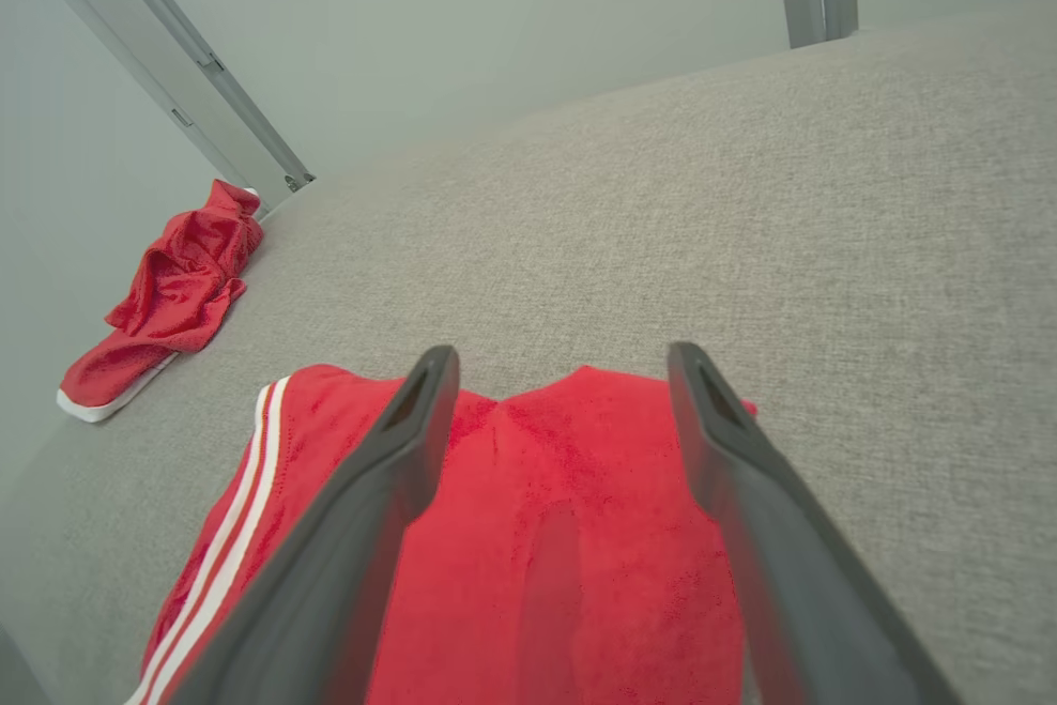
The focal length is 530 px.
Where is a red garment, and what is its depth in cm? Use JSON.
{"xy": [165, 318], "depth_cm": 39.5}
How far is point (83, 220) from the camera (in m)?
0.83
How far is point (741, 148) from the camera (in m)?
0.26
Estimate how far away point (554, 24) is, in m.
0.68
